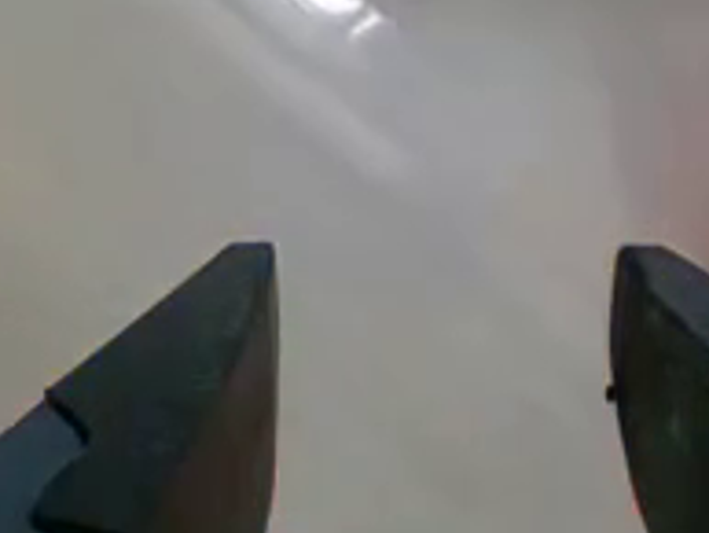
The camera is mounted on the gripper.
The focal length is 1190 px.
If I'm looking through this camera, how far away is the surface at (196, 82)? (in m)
0.222 metres
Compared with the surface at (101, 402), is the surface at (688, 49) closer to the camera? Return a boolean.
false
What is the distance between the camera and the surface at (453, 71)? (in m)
0.214 metres
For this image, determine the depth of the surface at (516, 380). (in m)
0.237 metres
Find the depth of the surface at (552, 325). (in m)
0.231 metres
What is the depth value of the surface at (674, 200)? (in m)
0.218 metres
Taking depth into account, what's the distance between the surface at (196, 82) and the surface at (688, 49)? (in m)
0.090 metres
